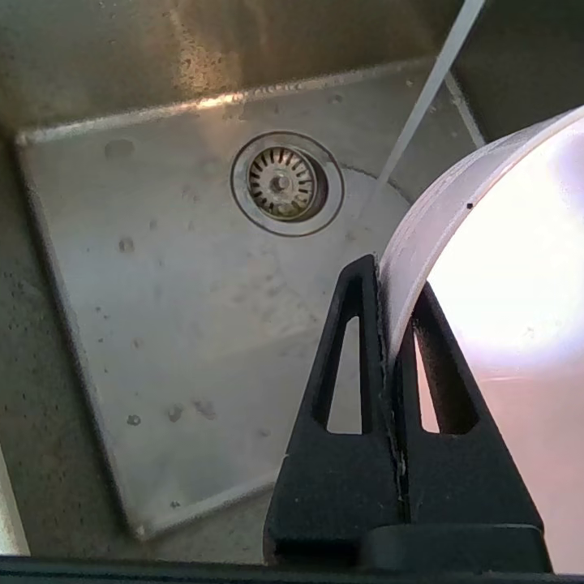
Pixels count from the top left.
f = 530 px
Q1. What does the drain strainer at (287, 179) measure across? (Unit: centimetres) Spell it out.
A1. twelve centimetres

